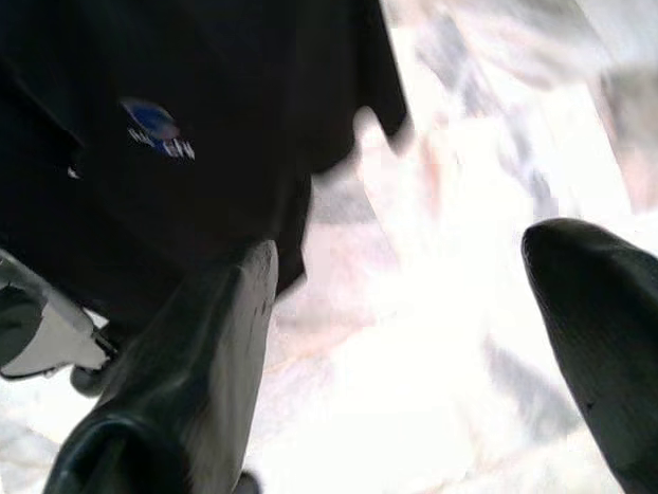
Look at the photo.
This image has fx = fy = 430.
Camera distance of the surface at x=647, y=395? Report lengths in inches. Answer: 2.4 in
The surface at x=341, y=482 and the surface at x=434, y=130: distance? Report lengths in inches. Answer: 26.1 in
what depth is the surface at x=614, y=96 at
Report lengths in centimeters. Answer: 90.9 cm
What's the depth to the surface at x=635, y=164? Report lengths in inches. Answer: 34.1 in
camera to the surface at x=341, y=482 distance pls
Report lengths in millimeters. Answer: 667 mm
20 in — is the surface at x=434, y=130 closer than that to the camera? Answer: No
